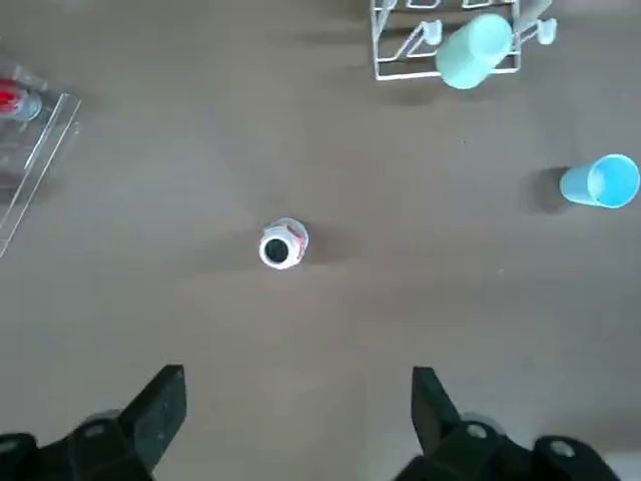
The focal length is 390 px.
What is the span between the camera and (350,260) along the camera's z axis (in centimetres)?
64.2

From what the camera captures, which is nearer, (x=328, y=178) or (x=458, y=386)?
(x=328, y=178)

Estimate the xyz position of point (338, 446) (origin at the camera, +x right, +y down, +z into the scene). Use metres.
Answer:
(0.027, 0.349, 0.672)

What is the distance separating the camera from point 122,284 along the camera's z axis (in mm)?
632

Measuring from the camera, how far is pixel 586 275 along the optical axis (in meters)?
0.659

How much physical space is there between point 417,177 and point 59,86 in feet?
1.904

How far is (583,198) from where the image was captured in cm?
59.0

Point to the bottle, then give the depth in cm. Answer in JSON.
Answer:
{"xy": [281, 246], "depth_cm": 45.5}

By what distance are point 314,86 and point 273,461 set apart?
633 millimetres

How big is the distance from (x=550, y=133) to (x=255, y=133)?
1.575 ft

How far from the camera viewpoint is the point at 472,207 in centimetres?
64.0

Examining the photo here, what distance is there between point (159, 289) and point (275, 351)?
21.7cm

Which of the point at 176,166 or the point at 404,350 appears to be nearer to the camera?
the point at 176,166

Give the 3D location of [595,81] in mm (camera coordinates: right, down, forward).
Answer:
(444, -268, 627)

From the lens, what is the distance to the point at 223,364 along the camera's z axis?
65.1cm

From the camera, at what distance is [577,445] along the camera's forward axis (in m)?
0.090

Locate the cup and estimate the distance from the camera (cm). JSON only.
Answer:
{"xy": [599, 180], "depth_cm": 62.5}

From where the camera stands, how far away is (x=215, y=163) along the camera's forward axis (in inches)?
24.38
